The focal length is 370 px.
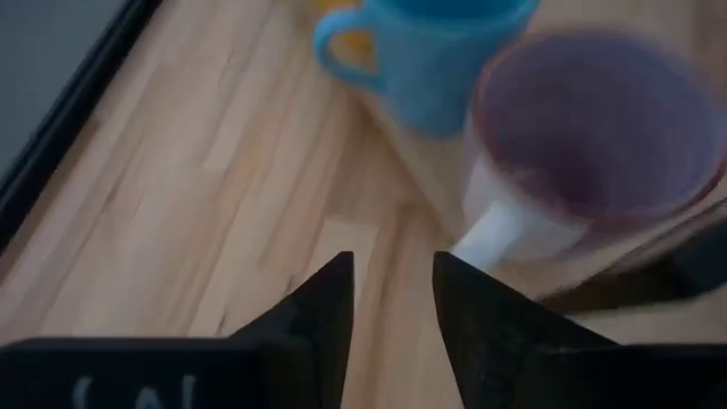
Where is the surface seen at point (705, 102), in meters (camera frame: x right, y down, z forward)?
(0.121, -0.037, 0.129)

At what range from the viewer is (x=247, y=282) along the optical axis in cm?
26.8

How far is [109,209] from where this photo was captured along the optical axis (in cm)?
29.8

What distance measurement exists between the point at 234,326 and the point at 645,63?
273 millimetres

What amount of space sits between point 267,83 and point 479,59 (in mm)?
225

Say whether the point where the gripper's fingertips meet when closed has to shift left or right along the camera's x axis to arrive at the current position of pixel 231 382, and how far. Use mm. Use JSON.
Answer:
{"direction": "left", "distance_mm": 23}

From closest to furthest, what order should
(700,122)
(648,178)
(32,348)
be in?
(32,348) < (700,122) < (648,178)

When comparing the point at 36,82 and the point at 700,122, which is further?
the point at 36,82

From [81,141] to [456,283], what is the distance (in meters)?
0.375

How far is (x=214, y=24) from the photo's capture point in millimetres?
376

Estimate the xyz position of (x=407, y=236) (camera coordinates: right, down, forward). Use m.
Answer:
(0.031, 0.021, 0.274)

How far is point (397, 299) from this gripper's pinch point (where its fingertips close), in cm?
15.5

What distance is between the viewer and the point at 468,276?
86mm

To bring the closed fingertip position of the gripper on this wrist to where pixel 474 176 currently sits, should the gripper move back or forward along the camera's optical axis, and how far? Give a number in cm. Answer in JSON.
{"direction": "forward", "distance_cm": 3.5}

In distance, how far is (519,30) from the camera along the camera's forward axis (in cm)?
16.9

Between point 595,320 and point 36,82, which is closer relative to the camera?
point 595,320

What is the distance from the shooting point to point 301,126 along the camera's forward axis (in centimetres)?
31.8

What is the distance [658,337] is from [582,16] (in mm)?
288

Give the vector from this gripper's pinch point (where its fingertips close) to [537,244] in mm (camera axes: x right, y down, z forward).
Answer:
(54, -5, 28)

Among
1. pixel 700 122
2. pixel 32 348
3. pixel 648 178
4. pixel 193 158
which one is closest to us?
pixel 32 348

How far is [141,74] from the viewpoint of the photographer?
35.6 centimetres

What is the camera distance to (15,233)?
295 mm

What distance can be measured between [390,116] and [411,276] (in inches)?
4.47

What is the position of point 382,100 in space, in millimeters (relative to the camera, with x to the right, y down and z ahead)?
(11, -73, 250)

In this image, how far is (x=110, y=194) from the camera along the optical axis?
11.94 inches

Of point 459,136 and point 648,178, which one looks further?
point 459,136

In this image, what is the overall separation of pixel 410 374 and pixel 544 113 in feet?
0.580
